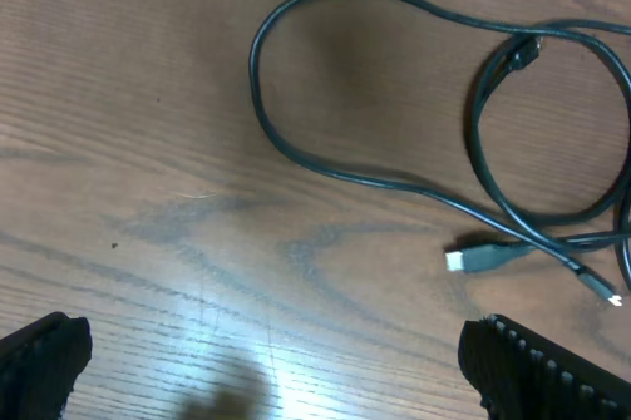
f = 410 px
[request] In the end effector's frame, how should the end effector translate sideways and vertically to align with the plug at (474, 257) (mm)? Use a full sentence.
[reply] It's 136 millimetres to the right and 90 millimetres down in the gripper's frame.
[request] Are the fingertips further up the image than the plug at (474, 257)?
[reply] No.
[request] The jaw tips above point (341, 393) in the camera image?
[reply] Yes.
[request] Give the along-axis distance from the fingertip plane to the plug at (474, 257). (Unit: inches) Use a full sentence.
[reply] For the fingertips to be even with the plug at (474, 257), the arm must advance 6.4 inches.
